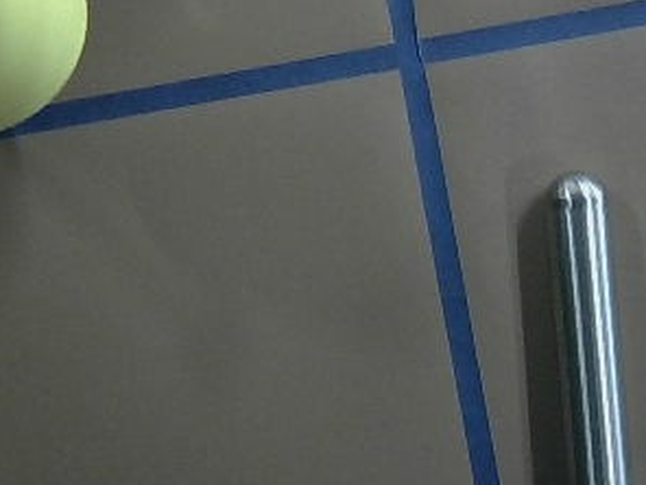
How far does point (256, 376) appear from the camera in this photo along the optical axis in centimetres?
40.4

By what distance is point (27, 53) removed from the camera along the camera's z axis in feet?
0.91

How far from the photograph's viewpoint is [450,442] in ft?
1.31

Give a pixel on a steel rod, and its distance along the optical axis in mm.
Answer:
(594, 420), 374 mm

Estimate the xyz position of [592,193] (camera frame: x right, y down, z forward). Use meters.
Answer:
(0.098, -0.017, 0.363)

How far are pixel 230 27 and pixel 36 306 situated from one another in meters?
0.13

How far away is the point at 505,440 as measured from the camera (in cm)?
39.6

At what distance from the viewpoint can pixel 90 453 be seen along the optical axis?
0.42m

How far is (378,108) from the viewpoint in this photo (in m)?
0.38

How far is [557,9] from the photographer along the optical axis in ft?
1.21

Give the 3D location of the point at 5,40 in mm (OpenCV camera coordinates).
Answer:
(-78, -50, 262)

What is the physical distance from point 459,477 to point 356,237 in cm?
10.2

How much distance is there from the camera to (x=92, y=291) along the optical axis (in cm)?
40.6

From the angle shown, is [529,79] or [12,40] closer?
[12,40]

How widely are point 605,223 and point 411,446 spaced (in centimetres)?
11.5

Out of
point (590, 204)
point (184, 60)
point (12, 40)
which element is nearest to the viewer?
point (12, 40)

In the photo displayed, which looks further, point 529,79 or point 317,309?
point 317,309

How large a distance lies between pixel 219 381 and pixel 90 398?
49 mm
